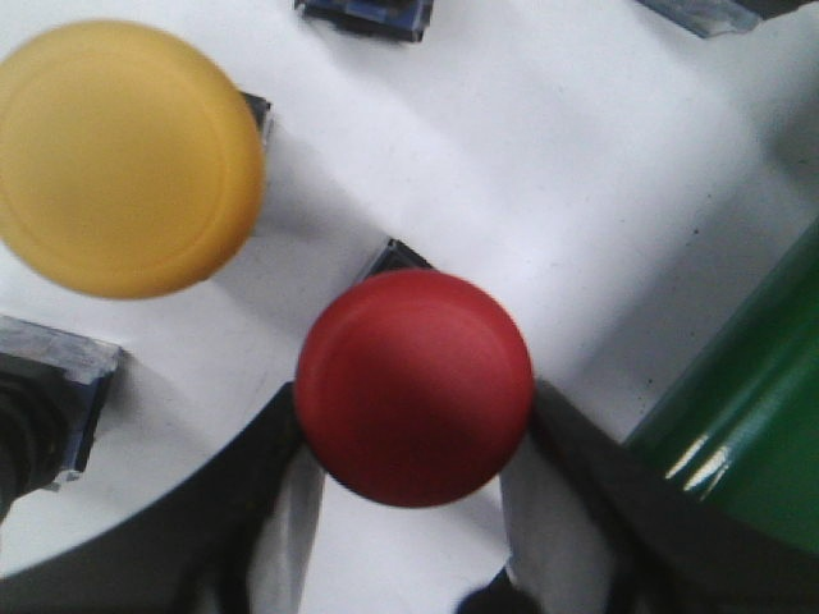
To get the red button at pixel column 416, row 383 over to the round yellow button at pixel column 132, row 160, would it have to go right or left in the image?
left

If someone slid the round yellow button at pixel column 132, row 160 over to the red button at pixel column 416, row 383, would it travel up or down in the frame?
down

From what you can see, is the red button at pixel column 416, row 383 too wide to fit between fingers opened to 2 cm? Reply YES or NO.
YES

